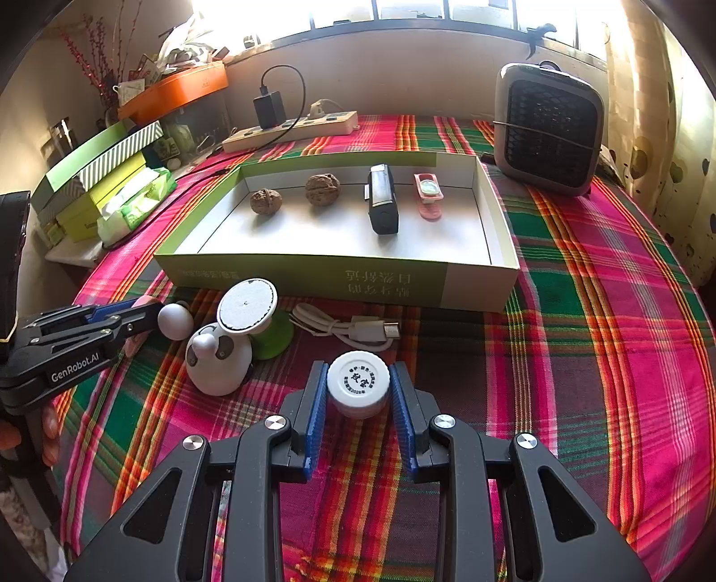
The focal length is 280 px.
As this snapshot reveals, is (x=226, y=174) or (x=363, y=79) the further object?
(x=363, y=79)

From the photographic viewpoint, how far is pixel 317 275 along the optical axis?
0.481 ft

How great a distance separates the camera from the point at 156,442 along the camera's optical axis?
0.375 feet

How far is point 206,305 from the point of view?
0.18 meters

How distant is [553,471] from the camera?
0.05 meters

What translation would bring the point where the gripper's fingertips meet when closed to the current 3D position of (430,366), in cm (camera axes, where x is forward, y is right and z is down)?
(0.2, 3.6, -0.4)

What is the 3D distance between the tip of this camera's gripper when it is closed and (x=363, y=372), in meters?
0.02

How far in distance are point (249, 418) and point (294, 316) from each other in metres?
0.06

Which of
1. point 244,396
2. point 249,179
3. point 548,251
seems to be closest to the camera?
point 244,396

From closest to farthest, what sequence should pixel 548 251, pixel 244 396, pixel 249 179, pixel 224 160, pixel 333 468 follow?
pixel 333 468 < pixel 244 396 < pixel 548 251 < pixel 249 179 < pixel 224 160

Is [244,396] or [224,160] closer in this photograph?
[244,396]

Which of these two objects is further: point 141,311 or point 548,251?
point 548,251

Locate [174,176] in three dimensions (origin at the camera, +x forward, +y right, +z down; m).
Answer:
(0.441, -0.377, -0.259)

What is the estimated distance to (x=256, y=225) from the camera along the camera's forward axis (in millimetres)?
230

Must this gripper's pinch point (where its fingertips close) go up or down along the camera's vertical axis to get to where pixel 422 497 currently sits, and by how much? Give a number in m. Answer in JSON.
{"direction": "down", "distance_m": 0.046}

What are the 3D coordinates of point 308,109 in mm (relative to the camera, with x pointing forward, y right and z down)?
(507, -106, -429)

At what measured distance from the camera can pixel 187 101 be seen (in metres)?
0.37

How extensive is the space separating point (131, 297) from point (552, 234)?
0.38m

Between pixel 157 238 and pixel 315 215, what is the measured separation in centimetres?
20.7

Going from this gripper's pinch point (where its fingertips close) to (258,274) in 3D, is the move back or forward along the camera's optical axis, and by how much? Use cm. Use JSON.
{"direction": "forward", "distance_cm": 2.7}

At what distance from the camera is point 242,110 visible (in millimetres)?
516

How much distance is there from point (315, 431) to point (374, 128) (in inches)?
18.08

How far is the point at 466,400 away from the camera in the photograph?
11.7 cm

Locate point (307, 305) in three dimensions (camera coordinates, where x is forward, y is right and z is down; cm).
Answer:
(15.6, -2.7, 0.3)

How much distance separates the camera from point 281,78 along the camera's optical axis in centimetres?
45.3

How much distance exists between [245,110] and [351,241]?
1.934ft

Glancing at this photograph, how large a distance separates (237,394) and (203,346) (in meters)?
0.03
